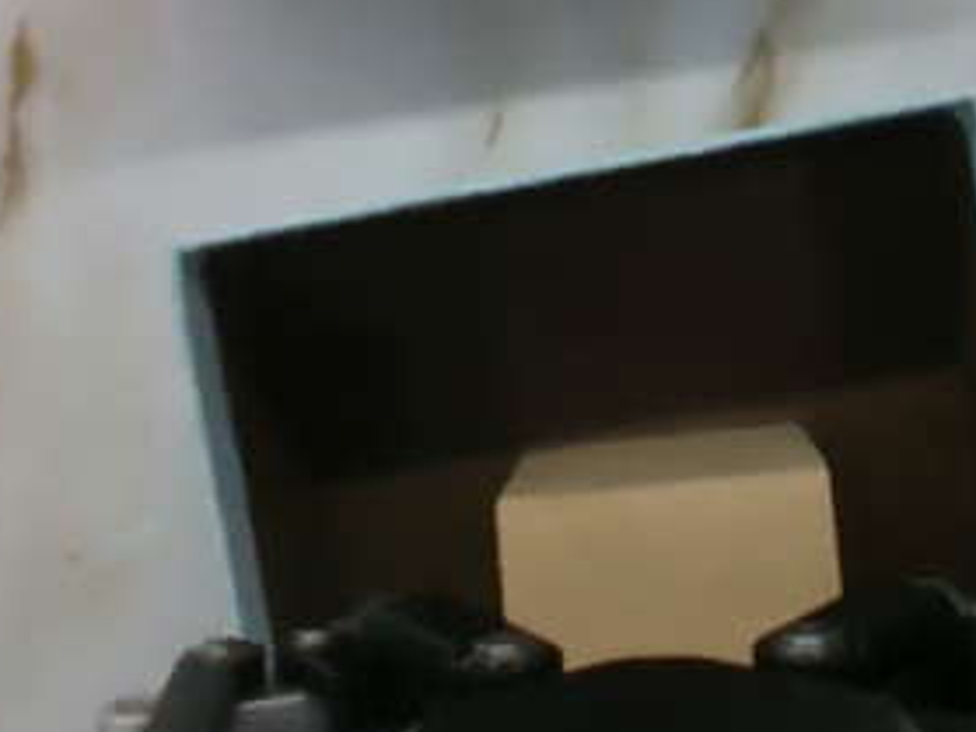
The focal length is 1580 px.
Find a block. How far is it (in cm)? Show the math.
Pixel: (662, 530)
Endpoints: (503, 567), (834, 538)
Span in the image = √((834 - 503)² + (567 - 538)²) = 332 px
Actual span ≈ 5.9 cm
Distance from the camera = focal length · actual span / span in the image = 1580 · 5.9 / 332 = 28.1 cm
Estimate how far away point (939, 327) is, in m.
0.340
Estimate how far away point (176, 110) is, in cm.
34.1
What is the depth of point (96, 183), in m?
0.341
